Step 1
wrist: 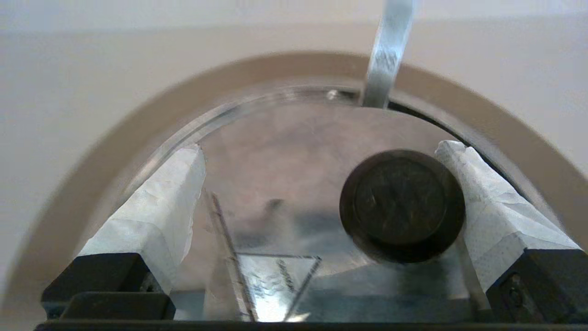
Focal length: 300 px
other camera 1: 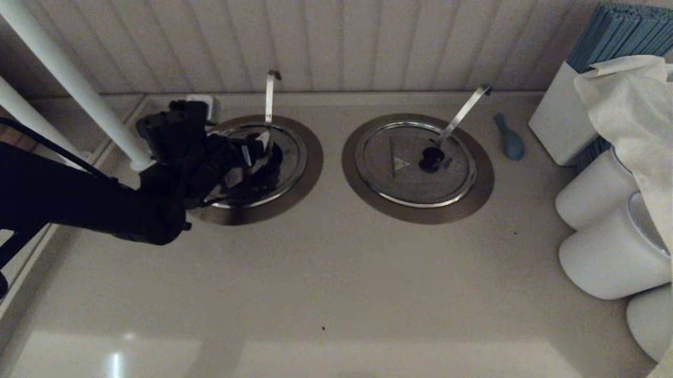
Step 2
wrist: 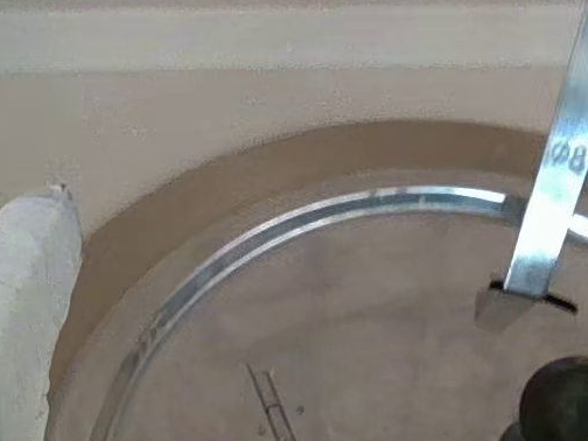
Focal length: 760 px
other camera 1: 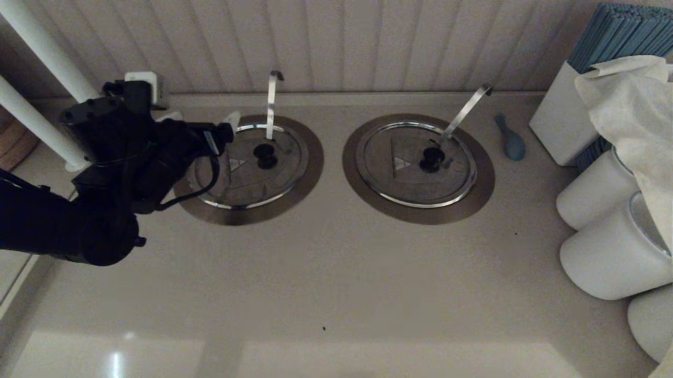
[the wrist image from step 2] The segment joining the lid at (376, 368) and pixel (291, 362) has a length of 3cm.
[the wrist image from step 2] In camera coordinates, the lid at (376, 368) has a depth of 24cm.
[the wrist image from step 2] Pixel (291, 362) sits 24cm from the camera.
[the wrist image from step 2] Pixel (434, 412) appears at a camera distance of 23cm.
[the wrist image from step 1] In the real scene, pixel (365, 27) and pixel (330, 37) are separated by 4cm, point to point.
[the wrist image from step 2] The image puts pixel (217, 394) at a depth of 23cm.
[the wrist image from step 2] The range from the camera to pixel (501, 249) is 28cm.
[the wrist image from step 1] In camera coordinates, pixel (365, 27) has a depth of 27cm.
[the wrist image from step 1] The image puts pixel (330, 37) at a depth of 26cm.
